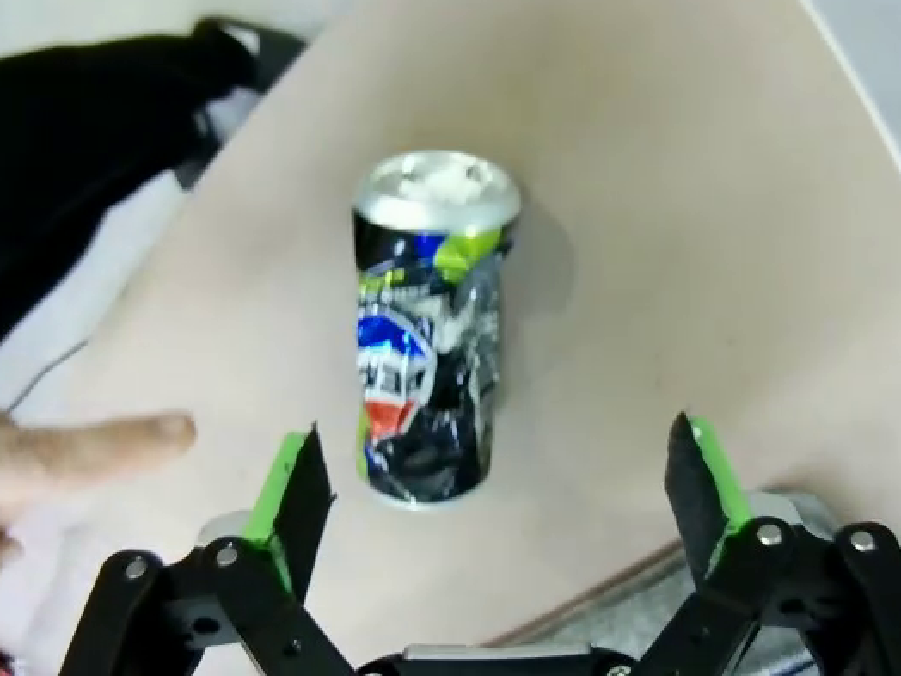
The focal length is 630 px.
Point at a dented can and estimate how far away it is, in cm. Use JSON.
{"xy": [430, 334], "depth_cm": 18.8}
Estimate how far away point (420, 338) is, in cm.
18.7
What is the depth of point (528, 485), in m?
0.27
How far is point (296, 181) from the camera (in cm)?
21.5
